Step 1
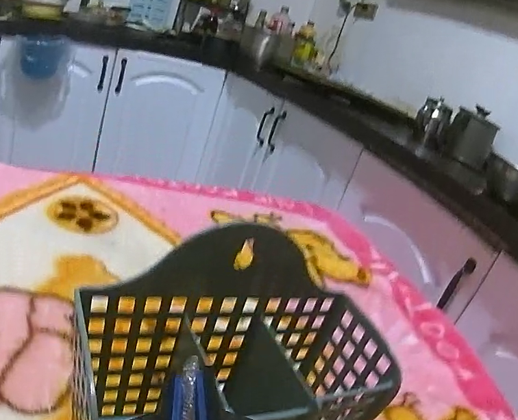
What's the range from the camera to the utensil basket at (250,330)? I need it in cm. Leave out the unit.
24.9
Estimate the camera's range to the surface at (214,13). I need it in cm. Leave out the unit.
180.7
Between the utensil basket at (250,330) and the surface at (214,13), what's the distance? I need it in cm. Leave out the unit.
185.5
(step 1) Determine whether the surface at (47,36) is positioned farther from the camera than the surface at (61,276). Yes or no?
Yes
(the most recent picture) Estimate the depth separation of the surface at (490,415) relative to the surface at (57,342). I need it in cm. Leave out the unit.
9.7
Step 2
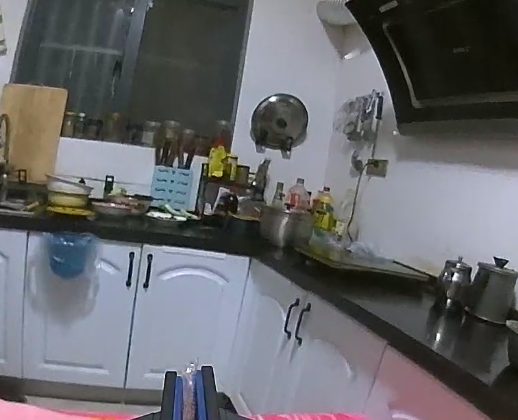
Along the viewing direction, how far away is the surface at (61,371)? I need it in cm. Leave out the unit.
138.1
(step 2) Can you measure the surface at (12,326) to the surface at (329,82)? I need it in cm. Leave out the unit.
195.5
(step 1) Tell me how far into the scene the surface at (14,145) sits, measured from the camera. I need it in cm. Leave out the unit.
133.1
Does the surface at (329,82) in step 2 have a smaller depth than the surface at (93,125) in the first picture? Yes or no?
No
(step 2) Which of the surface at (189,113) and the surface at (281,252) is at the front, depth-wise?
surface at (281,252)
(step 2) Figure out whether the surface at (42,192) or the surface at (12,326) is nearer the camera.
surface at (12,326)
